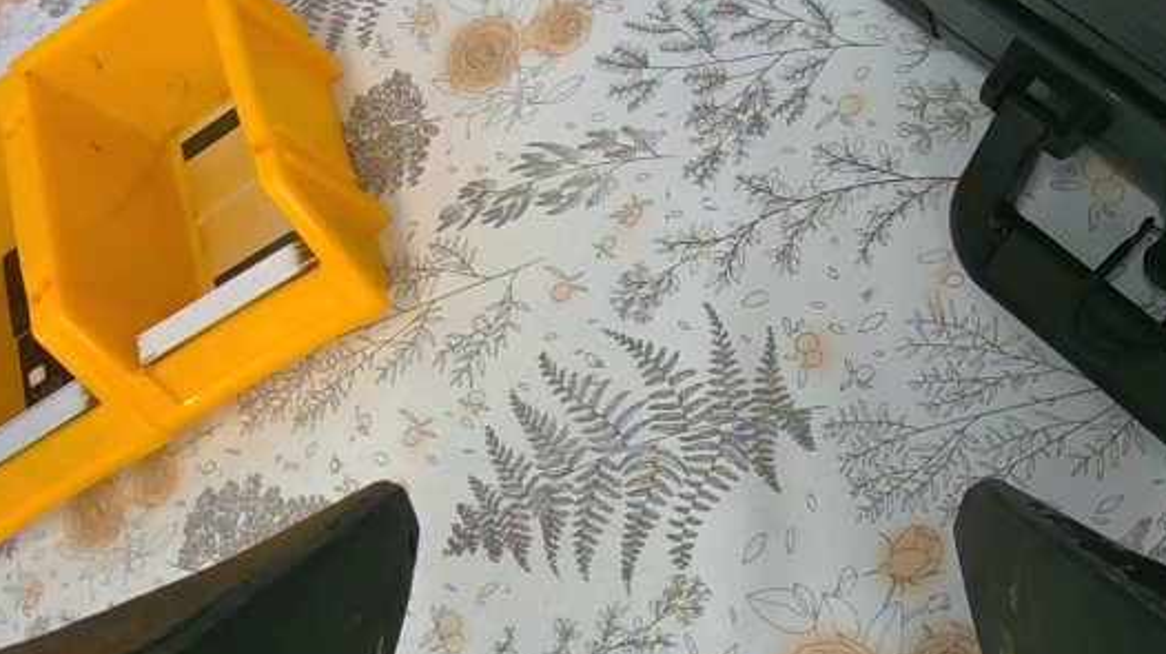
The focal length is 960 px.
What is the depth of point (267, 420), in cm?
43.4
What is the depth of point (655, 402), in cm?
36.7
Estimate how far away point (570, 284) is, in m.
0.392
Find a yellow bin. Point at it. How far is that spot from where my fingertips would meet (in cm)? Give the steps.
Where the fingertips would meet: at (684, 499), depth: about 14.9 cm
Yellow bin: at (187, 58), depth: about 44.6 cm
Forward = object depth - fingertip depth = 44.6 - 14.9 = 29.7 cm
Right of the fingertips: about -23.5 cm
Down from the fingertips: about -16.9 cm
Distance = sqrt(forward^2 + right^2 + down^2) = sqrt(29.7^2 + (-23.5)^2 + (-16.9)^2) = 41.5 cm
